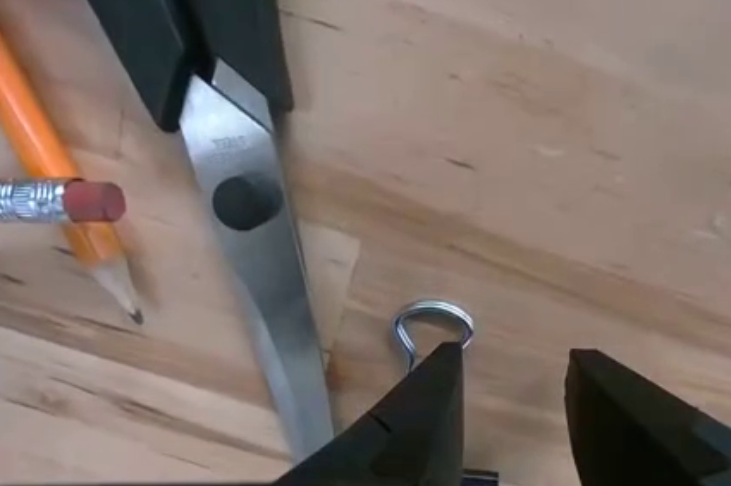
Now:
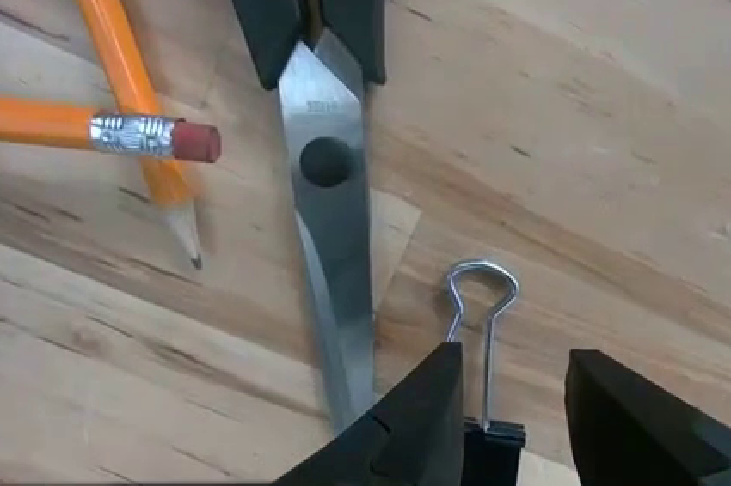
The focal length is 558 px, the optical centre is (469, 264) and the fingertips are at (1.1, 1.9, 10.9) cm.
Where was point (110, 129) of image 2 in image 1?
[1, 199]
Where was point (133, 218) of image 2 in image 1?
[75, 278]
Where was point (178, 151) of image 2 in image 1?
[72, 215]
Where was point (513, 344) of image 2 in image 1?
[485, 375]
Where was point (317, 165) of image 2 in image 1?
[231, 208]
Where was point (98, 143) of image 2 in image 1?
out of view
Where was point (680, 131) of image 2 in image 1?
[649, 119]
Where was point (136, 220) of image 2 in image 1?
[78, 279]
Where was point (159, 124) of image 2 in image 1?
[48, 188]
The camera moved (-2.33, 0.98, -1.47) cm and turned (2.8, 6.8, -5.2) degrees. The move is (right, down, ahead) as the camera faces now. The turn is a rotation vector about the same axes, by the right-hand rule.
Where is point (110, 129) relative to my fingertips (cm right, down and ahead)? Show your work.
In image 1: (1, 199)
Lens distortion: small
Corrected for the turn = (1, 199) rotated by (-2.8, -6.8, 5.2) degrees = (-113, 171)
Shift in x = -113 - 110 = -223 px
Pixels from centre = -113 - 469 = -582 px
Depth = (focal length × move right - pixels from centre × move ahead) / shift = (558 × (-2.33) - (-582) × (-1.47)) / (-223) = (-1300.14 - 855.54) / (-223) = -2155.68 / (-223) = 9.7 cm
Right of the camera = (x - centre x) × depth / focal length = (110 - 469) × 9.7 / 558 = -6.2 cm
Down from the camera = (y - centre y) × depth / focal length = (129 - 264) × 9.7 / 558 = -2.3 cm
From the fingertips = (right, down, depth) - fingertips = (-6.2, -2.3, 9.7) - (1.1, 1.9, 10.9) = (-7.3, -4.2, -1.2) cm
Between the fingers? no
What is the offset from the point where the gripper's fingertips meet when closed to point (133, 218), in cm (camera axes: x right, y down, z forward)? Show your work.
In image 1: (75, 278)
Lens distortion: small
Corrected for the turn = (75, 278) rotated by (-2.8, -6.8, 5.2) degrees = (-35, 265)
Shift in x = -35 - 133 = -168 px
Pixels from centre = -35 - 469 = -504 px
Depth = (focal length × move right - pixels from centre × move ahead) / shift = (558 × (-2.33) - (-504) × (-1.47)) / (-168) = (-1300.14 - 740.88) / (-168) = -2041.02 / (-168) = 12.1 cm
Right of the camera = (x - centre x) × depth / focal length = (133 - 469) × 12.1 / 558 = -7.3 cm
Down from the camera = (y - centre y) × depth / focal length = (218 - 264) × 12.1 / 558 = -1.0 cm
From the fingertips = (right, down, depth) - fingertips = (-7.3, -1.0, 12.1) - (1.1, 1.9, 10.9) = (-8.4, -2.9, 1.2) cm
Between the fingers? no
